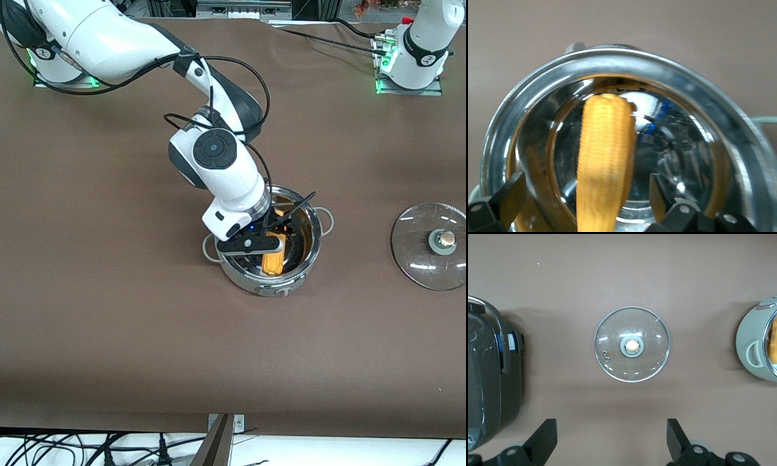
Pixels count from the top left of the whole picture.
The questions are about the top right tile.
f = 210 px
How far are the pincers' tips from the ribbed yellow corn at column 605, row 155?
0.031 metres

